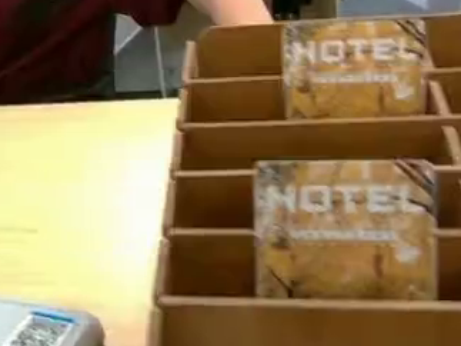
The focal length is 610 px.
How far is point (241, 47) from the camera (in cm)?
27.7
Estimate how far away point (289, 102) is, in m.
0.245
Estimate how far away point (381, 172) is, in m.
0.189
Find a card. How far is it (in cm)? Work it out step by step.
Position in the image: (346, 216)
Opposite edges: (256, 230), (434, 230)
Size in pixels = 434 - 256 = 178 px
Actual size ≈ 5.4 cm
Depth = focal length · actual size / size in pixels = 610 · 5.4 / 178 = 18.5 cm
